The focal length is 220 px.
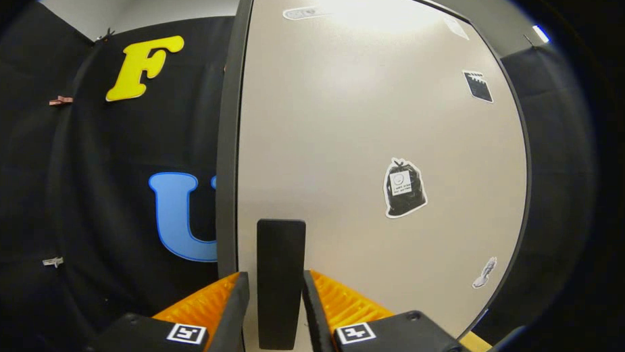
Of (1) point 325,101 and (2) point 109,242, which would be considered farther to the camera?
(2) point 109,242

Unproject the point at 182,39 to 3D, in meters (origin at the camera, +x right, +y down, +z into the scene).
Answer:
(-0.448, -0.589, 0.557)

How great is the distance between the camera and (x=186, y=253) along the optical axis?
50.5 centimetres

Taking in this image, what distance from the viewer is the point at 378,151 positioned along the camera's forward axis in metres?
0.177

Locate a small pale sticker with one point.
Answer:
(484, 272)

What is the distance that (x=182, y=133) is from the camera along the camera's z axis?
1.753ft

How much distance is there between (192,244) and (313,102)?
1.797 feet

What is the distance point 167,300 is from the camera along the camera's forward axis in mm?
478

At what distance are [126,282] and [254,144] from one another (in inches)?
28.42

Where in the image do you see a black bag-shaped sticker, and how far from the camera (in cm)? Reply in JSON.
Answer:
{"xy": [404, 188], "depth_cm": 18.0}

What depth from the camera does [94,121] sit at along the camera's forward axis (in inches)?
16.52

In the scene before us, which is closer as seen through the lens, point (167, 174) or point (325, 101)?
point (325, 101)

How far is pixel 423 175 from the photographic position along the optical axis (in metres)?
0.185

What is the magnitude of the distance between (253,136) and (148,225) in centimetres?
55.2

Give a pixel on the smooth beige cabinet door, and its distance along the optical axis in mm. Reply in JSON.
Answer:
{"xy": [373, 149], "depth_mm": 176}

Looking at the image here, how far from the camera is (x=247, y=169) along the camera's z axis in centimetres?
16.3

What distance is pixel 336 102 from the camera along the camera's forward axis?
6.89 inches

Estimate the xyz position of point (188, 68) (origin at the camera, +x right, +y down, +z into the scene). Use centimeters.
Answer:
(-38.2, -40.7, 55.5)

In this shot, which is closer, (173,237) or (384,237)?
(384,237)

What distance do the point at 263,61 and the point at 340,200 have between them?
0.153 m
